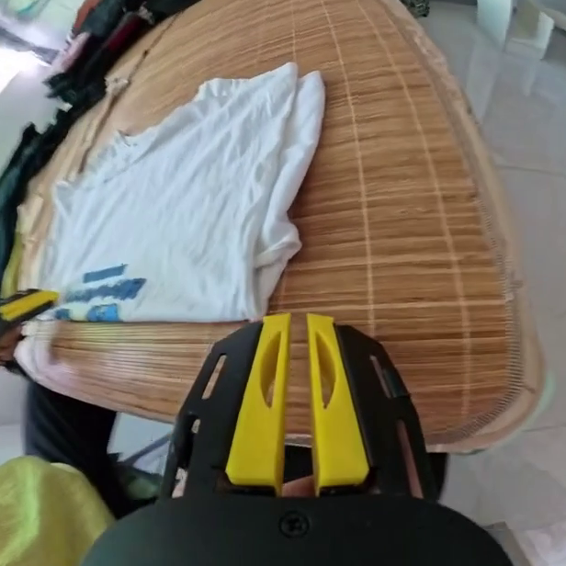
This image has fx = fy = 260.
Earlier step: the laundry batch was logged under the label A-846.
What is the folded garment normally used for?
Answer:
Wearing on the upper body
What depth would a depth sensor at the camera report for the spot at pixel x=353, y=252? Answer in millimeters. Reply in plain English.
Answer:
The depth at the spot at pixel x=353, y=252 is 290 mm.
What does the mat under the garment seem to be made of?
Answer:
It seems to be made of thin bamboo strips.
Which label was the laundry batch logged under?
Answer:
A-846
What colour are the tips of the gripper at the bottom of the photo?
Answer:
The gripper's tips are yellow.
